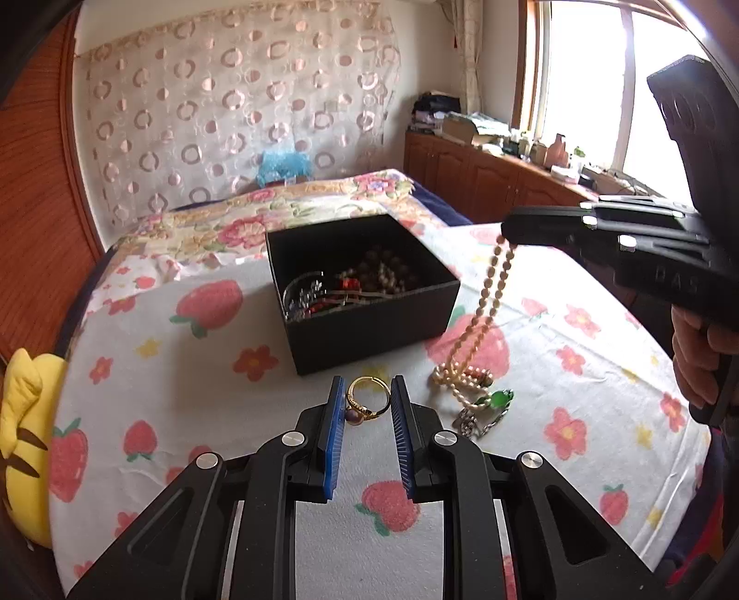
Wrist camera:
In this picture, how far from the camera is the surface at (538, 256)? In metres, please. 0.354 metres
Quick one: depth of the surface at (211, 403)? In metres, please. 0.178 metres
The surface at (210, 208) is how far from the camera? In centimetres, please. 111.5 centimetres
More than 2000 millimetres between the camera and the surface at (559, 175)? No
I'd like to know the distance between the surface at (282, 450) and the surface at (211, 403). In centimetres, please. 14.2 centimetres
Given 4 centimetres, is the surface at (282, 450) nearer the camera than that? No
